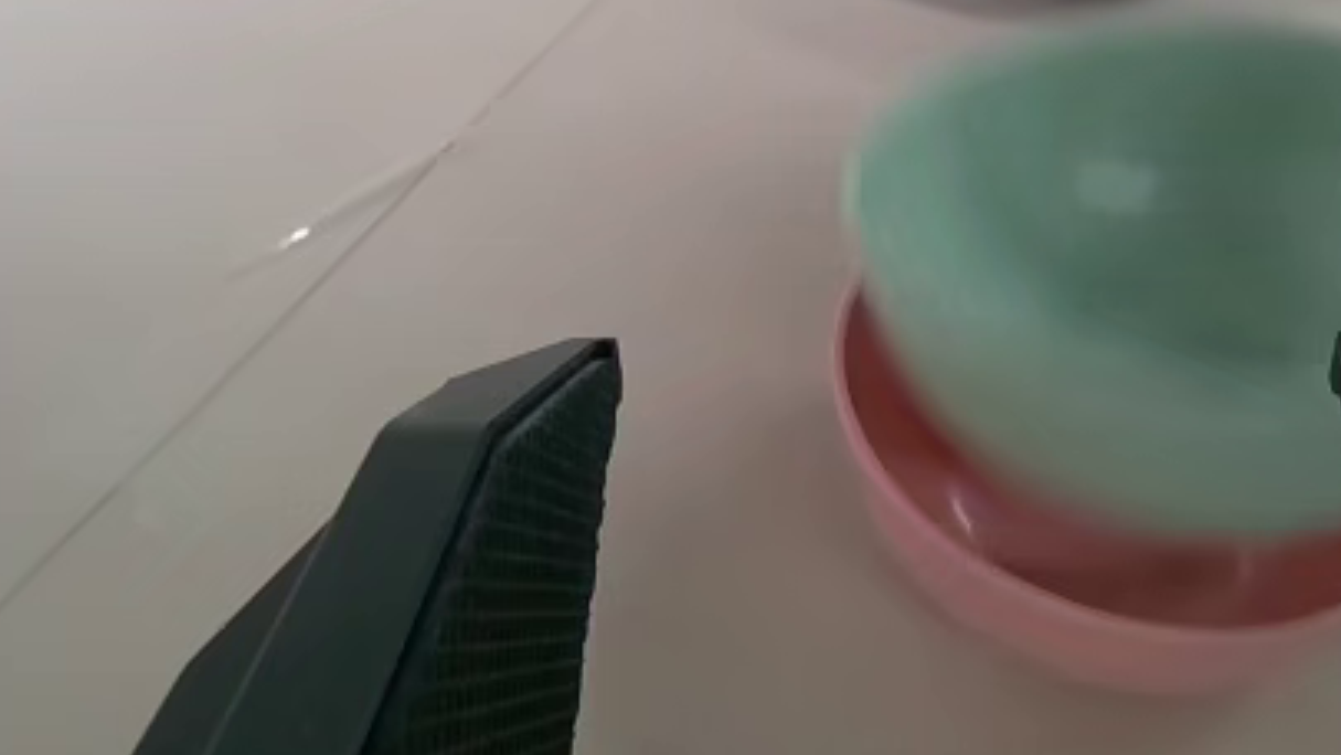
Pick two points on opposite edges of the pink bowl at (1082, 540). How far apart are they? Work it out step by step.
Actual span ≈ 9.1 cm
Edges: (844, 431), (1307, 644)
Span in the image = sqrt((1307 - 844)^2 + (644 - 431)^2) = 510 px
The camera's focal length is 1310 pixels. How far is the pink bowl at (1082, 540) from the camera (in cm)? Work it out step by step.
Distance = focal length * actual span / span in the image = 1310 * 9.1 / 510 = 23.4 cm
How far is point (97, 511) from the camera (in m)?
0.302
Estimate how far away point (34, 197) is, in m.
0.385
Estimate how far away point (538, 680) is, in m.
0.079
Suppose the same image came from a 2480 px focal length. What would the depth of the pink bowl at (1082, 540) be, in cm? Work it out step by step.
Distance = focal length * actual span / span in the image = 2480 * 9.1 / 510 = 44.3 cm
